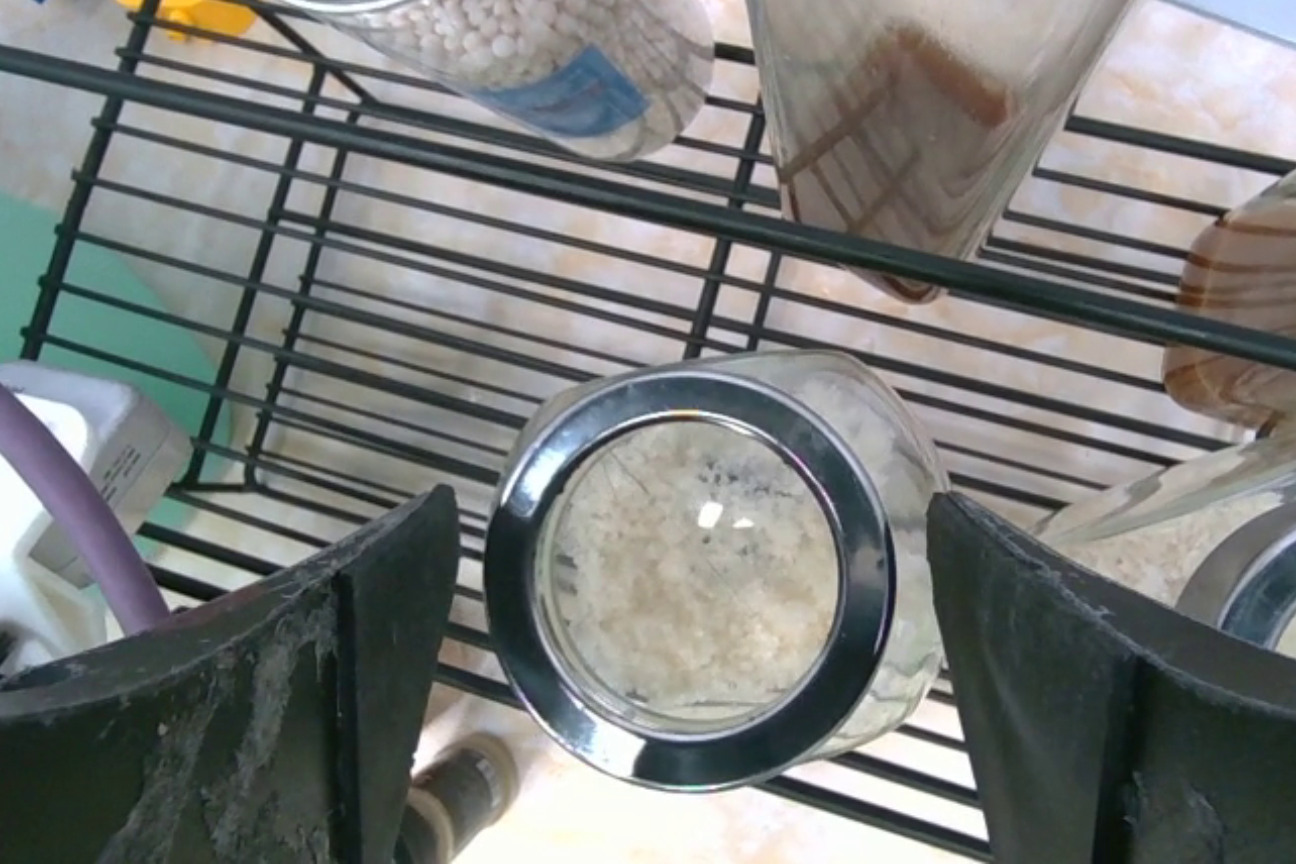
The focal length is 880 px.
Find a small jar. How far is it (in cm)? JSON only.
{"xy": [705, 560], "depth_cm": 14.4}
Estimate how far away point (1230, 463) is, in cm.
17.2
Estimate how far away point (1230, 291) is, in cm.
20.5
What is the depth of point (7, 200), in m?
0.389
